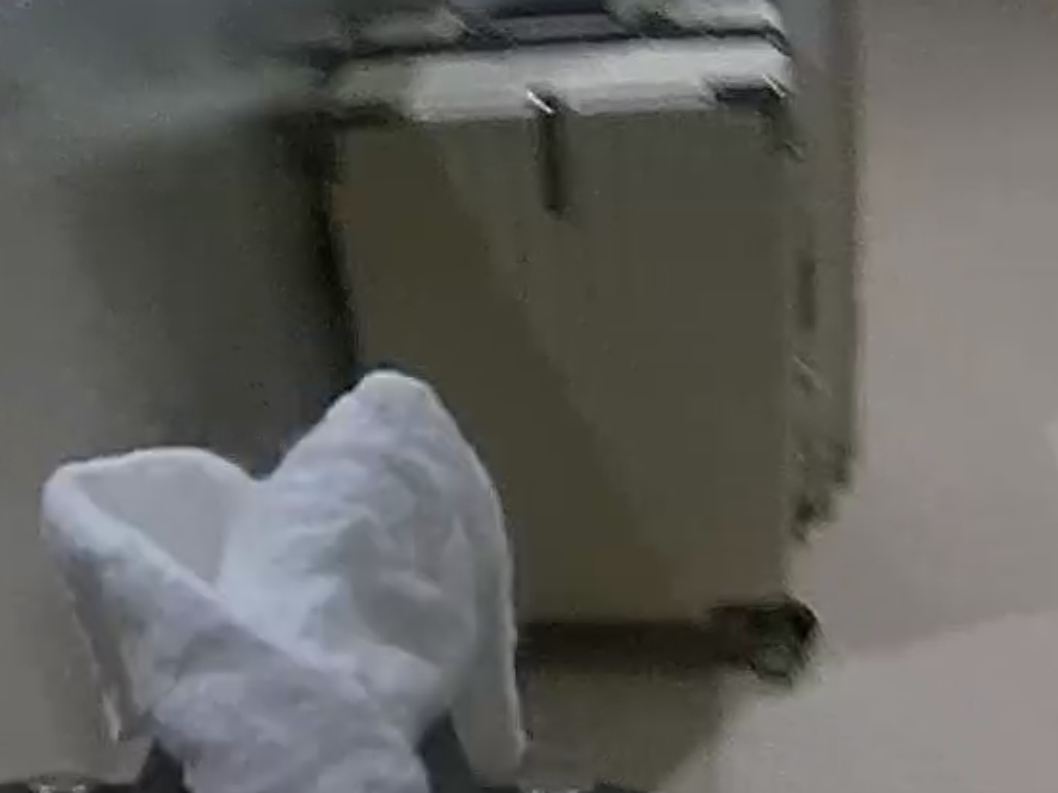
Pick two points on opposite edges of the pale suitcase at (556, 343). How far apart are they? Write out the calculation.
Actual size ≈ 34.2 cm
Edges: (359, 355), (797, 330)
Size in pixels = √((797 − 359)² + (355 − 330)²) = 439 px
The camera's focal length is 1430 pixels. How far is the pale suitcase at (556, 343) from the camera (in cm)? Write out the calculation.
Distance from the camera = focal length × actual size ÷ size in pixels = 1430 × 34.2 ÷ 439 = 111.4 cm
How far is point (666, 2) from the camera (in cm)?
109.4
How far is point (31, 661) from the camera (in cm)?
63.3
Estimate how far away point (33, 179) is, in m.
0.65
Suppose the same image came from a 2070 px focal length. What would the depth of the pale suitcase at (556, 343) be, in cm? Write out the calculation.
Distance from the camera = focal length × actual size ÷ size in pixels = 2070 × 34.2 ÷ 439 = 161.3 cm
